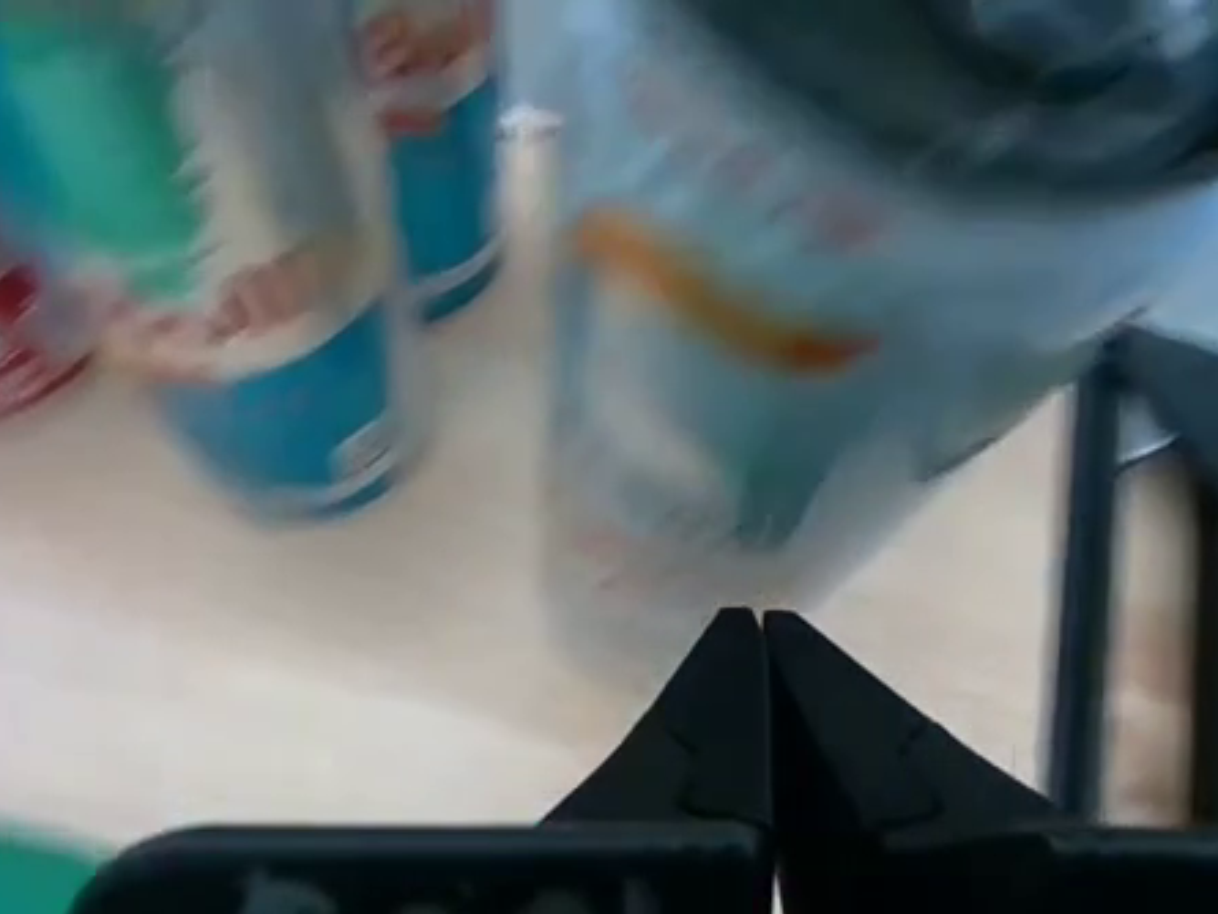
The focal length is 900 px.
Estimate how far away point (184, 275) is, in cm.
11.3
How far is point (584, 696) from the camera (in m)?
0.182
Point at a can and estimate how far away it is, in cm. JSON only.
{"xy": [192, 110], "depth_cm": 9.4}
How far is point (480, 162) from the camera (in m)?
0.181
